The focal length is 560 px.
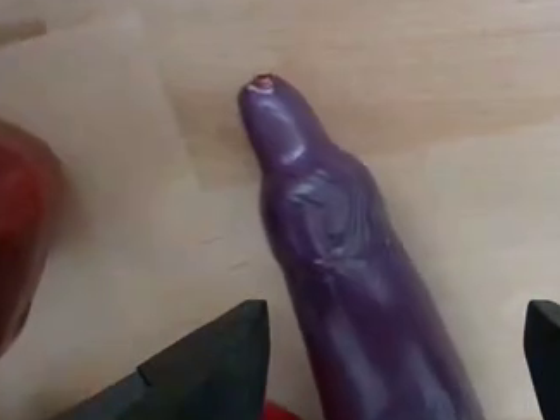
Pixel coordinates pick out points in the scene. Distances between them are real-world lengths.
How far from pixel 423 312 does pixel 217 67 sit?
71mm

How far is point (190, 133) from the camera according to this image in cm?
13.8

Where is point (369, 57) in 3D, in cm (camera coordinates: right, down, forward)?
(2.0, -3.4, 12.3)

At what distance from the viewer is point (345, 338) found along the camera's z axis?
0.115 metres

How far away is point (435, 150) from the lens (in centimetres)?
12.9

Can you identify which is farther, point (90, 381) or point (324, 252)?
point (90, 381)

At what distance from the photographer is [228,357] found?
0.265 feet

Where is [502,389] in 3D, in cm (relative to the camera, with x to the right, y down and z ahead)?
(6.5, 5.3, 15.4)

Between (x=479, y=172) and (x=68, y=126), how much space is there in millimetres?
100

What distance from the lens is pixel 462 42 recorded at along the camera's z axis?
0.118m

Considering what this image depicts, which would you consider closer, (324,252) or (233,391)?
(233,391)

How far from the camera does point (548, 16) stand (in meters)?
0.112

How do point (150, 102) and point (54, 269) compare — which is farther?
point (54, 269)

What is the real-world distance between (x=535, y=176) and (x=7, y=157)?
116 millimetres

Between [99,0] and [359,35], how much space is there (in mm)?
57

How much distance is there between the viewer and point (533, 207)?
13.0 cm

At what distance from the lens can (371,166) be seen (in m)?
0.133

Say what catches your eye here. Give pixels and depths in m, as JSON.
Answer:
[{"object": "purple eggplant", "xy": [359, 314], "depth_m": 0.114}]
